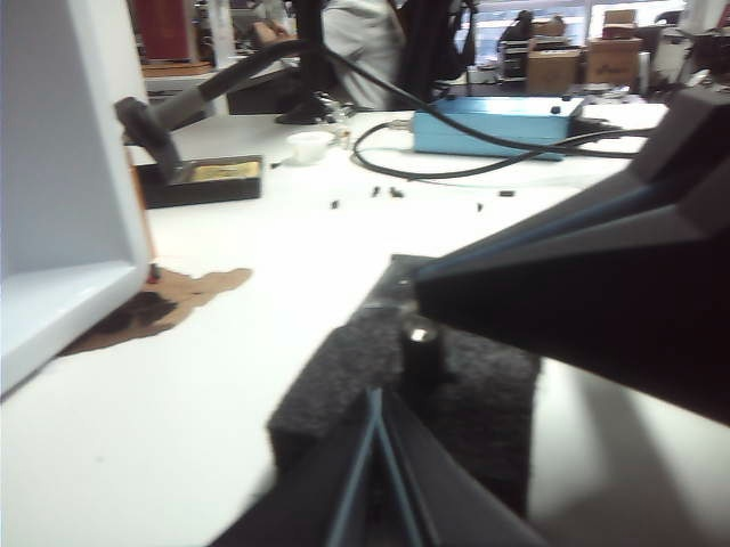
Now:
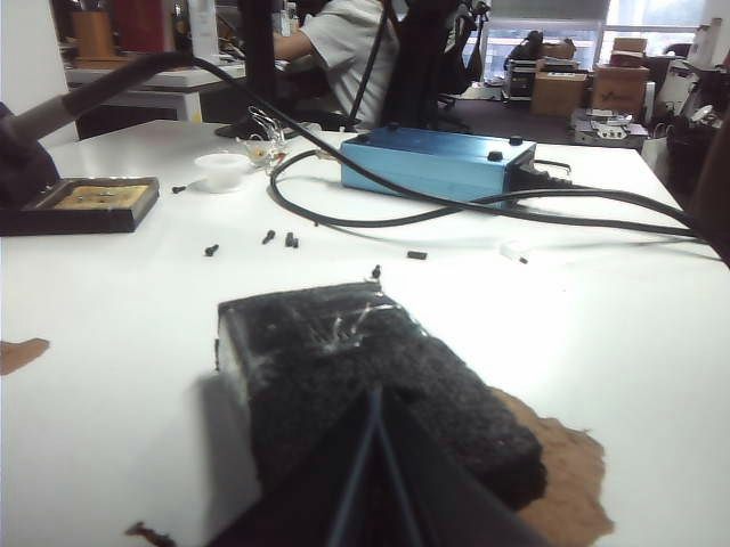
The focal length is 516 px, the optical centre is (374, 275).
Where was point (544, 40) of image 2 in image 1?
[534, 19]
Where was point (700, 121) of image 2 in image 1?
[697, 86]
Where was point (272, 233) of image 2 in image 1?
[377, 188]
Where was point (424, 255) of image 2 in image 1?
[513, 193]
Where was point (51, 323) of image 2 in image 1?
[240, 259]
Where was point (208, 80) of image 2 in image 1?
hidden
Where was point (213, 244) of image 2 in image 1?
[335, 199]
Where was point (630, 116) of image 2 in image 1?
[626, 88]
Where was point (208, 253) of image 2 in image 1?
[333, 206]
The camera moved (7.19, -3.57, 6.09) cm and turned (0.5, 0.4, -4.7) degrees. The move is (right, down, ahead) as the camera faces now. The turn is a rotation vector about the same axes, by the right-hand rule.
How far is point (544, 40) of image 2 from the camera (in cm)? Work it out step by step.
Same point in image 1: (534, 19)
Lens distortion: small
Corrected for the turn = (534, 19) rotated by (-0.5, -0.4, 4.7) degrees = (550, 39)
Parallax in x = 550 - 544 = 6 px, too small to triangulate
Estimated depth ≈ 566.3 cm
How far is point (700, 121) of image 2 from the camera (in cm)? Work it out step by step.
Same point in image 1: (697, 86)
Lens distortion: small
Corrected for the turn = (697, 86) rotated by (-0.5, -0.4, 4.7) degrees = (705, 119)
Parallax in x = 705 - 700 = 5 px, too small to triangulate
Estimated depth ≈ 359.8 cm
